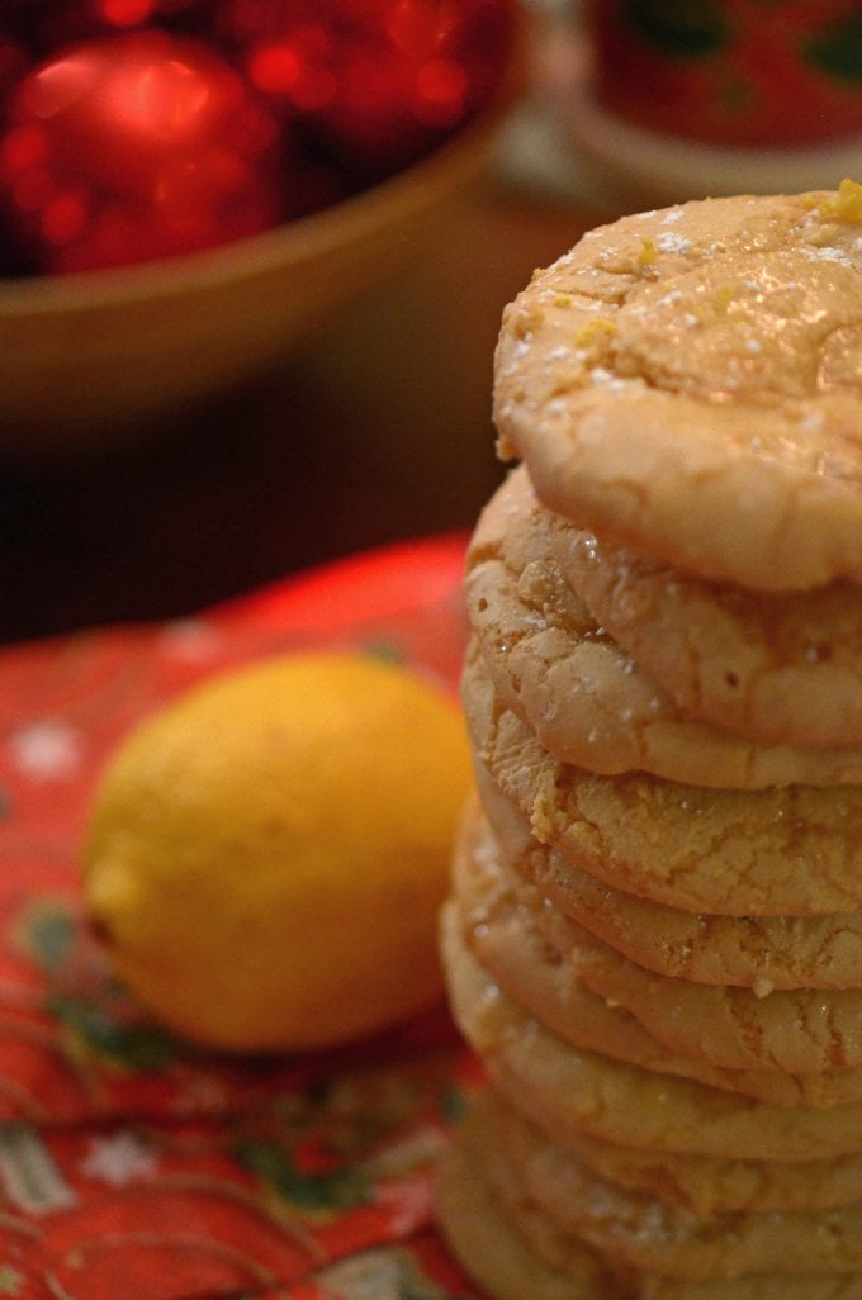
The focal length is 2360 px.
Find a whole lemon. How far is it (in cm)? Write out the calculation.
Pixel: (283, 850)
Edges: (173, 1026), (399, 667)
Size in pixels = sqrt((399 - 173)**2 + (1026 - 667)**2) = 424 px
True size ~ 6.4 cm
Distance = focal length * true size / size in pixels = 2360 * 6.4 / 424 = 35.6 cm
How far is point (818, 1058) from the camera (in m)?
0.29
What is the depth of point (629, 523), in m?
0.26
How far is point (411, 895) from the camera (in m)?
0.36
